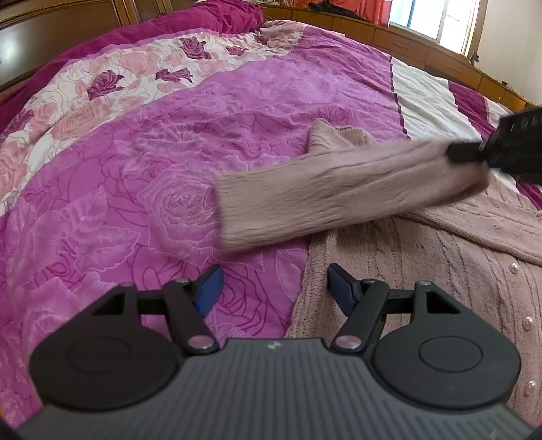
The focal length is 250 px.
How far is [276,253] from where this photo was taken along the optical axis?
0.174 metres

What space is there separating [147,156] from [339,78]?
617 millimetres

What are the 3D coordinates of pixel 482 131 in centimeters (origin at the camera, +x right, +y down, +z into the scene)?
(65.6, -24.1, 56.7)

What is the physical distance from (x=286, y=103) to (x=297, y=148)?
0.502 ft

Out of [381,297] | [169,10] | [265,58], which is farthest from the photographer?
[169,10]

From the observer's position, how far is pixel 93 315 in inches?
2.48

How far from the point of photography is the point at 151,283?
150mm

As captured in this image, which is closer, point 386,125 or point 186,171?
point 186,171

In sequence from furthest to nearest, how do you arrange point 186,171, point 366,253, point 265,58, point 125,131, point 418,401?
point 265,58
point 125,131
point 186,171
point 366,253
point 418,401

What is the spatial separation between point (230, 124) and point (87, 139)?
0.196 metres

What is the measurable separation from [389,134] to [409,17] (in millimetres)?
2794

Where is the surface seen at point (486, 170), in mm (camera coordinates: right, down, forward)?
(168, -30, 145)

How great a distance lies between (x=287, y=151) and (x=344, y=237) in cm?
13.3

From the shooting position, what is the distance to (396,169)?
0.173 m

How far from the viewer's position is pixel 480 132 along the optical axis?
1.828 ft

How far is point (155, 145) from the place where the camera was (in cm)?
26.5

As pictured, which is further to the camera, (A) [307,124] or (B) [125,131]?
(A) [307,124]

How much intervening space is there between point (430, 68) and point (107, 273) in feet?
8.623

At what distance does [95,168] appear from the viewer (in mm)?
215

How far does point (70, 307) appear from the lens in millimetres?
113

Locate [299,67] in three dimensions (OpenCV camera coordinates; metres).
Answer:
(0.076, -0.429, 0.680)

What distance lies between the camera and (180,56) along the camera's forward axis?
0.566 m

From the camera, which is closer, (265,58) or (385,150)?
(385,150)
